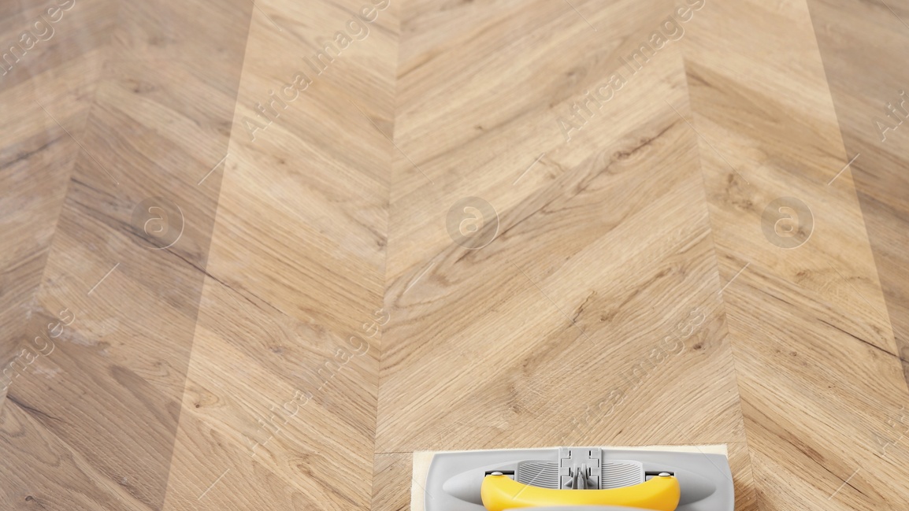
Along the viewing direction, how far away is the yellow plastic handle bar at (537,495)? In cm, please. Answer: Around 107.2 cm.
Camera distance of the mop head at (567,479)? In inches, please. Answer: The mop head at (567,479) sits about 43.7 in away.
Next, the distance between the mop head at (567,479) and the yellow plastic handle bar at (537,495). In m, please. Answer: Straight line: 0.045 m.
